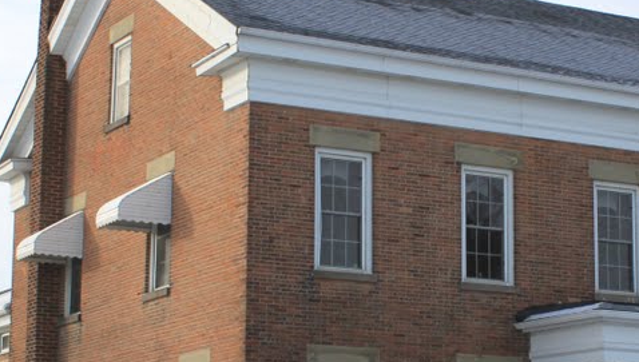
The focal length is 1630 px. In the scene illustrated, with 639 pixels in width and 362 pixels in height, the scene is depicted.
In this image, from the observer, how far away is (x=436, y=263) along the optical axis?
25.1 m

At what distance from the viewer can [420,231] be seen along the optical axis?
82.3 ft

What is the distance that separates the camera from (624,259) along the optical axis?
2694cm

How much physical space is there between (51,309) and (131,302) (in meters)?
3.42

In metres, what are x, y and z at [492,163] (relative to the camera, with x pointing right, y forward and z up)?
(2.74, 25.73, 0.28)

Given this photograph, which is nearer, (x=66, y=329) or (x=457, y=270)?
(x=457, y=270)

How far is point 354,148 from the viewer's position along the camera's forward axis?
80.9ft

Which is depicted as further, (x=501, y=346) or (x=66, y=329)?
(x=66, y=329)

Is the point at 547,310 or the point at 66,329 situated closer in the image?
the point at 547,310

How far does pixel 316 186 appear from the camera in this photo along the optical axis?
80.0 feet

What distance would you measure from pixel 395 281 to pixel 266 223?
2.28 meters

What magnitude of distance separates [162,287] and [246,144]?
145 inches

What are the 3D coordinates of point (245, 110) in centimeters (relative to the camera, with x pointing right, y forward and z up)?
(-108, 2404, 103)

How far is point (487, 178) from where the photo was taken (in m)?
25.9

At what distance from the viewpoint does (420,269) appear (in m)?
25.0

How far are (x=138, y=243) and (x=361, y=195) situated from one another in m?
4.64

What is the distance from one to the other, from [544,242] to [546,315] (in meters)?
1.72

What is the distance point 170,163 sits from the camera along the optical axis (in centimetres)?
2656

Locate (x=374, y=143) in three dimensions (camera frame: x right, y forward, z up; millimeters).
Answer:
(845, 24818, 571)

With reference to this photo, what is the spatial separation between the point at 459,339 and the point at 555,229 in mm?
2622

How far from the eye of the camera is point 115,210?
25.6 m
